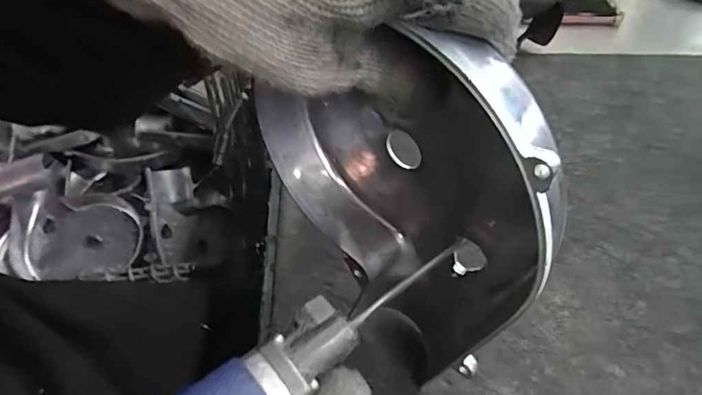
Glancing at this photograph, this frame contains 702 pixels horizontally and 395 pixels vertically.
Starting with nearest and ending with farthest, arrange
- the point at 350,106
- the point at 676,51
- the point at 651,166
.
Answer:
the point at 350,106 < the point at 651,166 < the point at 676,51

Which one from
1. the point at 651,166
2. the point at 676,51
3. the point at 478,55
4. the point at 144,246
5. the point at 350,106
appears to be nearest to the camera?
the point at 478,55

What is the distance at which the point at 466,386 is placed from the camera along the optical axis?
28.0cm

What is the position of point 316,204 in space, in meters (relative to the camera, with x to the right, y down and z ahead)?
(-0.017, 0.004, 0.261)

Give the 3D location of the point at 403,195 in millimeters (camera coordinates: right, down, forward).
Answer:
(28, -1, 244)

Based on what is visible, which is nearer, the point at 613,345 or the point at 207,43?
the point at 207,43

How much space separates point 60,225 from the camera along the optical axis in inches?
28.53

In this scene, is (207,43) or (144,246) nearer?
(207,43)

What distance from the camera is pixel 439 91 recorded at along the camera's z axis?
17.7 cm

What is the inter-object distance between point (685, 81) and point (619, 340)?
352 millimetres

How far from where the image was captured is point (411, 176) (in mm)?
233

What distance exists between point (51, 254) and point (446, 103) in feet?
2.252

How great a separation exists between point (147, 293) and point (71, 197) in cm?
31.7

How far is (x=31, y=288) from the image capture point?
435mm

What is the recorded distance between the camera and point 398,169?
9.26 inches

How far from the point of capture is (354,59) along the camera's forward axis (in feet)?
0.538

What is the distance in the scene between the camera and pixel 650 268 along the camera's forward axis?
1.079ft

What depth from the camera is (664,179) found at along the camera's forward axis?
39.3cm

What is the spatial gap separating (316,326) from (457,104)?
0.100m

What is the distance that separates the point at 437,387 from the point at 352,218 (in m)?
0.112

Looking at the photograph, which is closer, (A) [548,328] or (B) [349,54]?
(B) [349,54]

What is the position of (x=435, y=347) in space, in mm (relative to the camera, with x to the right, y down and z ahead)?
(51, 88, 284)

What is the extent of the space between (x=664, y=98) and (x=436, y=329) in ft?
1.231
